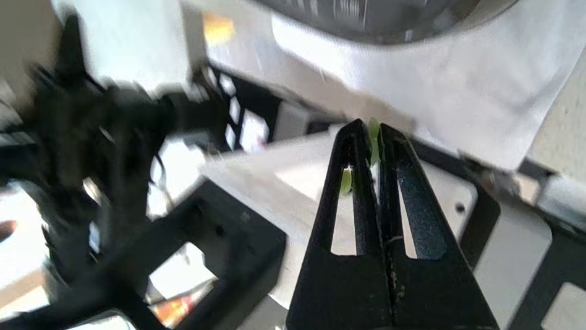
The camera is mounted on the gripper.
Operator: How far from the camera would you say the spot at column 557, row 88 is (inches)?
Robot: about 11.9 inches
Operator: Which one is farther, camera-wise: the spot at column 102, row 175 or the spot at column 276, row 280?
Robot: the spot at column 102, row 175
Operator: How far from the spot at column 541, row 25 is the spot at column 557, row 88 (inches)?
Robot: about 2.1 inches
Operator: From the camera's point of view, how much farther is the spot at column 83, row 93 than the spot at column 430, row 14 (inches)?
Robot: about 12.9 inches
